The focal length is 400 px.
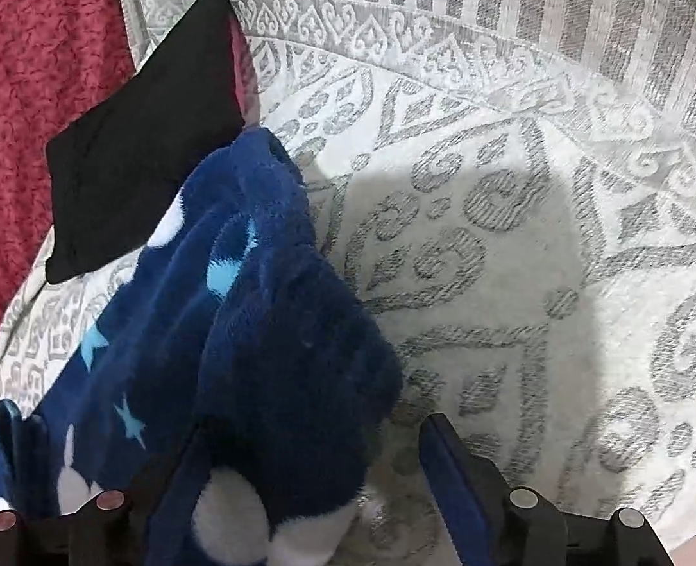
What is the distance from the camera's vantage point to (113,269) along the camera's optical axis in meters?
0.318

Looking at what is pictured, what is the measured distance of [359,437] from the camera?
0.371ft

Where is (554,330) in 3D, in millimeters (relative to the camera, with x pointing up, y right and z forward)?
(-15, 71, 122)

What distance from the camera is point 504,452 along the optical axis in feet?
0.374

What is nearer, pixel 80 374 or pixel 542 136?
pixel 542 136

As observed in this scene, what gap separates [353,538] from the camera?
124 millimetres

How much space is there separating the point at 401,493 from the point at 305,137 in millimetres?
214

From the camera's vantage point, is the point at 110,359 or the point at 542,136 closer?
the point at 542,136

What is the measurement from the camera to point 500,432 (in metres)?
0.118

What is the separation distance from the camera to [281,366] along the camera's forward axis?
0.362 feet

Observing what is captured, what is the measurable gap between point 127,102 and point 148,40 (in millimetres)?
100

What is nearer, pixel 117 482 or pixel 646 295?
pixel 646 295

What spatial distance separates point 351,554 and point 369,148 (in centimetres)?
19.4

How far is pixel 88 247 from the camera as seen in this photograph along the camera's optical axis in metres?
0.341

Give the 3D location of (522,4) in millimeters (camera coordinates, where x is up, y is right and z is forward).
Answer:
(112, 72, 119)

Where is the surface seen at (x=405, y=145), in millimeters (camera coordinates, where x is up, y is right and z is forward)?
(71, 30, 197)

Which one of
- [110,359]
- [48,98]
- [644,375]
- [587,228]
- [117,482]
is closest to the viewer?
[644,375]

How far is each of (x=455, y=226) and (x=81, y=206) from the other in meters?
0.396

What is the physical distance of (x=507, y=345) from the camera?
0.424 ft

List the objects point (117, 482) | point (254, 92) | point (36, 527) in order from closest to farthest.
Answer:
point (36, 527), point (117, 482), point (254, 92)

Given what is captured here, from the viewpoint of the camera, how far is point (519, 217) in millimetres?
148

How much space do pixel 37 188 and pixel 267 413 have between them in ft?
1.833

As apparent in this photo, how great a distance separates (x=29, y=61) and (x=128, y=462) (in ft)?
1.736
